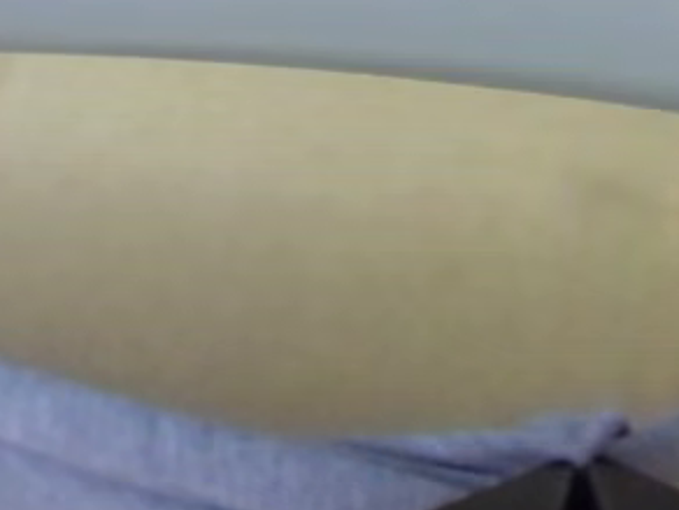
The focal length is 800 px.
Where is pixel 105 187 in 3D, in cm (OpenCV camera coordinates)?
(-9.8, -2.7, 32.0)

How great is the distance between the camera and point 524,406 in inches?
9.84

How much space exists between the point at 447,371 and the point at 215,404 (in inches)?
3.20

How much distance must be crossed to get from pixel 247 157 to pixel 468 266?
0.098 metres

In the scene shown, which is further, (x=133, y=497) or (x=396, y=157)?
(x=396, y=157)

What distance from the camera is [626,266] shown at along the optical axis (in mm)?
262

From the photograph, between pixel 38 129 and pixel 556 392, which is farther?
pixel 38 129

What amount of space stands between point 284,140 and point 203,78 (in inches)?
2.07

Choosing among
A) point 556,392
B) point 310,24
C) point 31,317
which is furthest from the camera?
point 310,24

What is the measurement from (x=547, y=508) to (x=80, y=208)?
277 millimetres

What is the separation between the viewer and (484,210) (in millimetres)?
281

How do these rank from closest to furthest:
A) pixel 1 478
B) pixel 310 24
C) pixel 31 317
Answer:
pixel 1 478
pixel 31 317
pixel 310 24

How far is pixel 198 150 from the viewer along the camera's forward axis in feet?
1.040

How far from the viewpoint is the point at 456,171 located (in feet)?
0.951

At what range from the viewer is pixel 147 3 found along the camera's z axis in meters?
0.389

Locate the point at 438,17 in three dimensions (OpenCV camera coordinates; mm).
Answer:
(42, -109, 356)

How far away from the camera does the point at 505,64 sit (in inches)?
14.66

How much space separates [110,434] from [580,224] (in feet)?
0.598

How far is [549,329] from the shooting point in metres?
0.259

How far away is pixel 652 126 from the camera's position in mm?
282

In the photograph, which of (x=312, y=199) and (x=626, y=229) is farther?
(x=312, y=199)

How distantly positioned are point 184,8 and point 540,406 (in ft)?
0.865

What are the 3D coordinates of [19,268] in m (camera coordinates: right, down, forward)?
(-0.135, 0.005, 0.314)
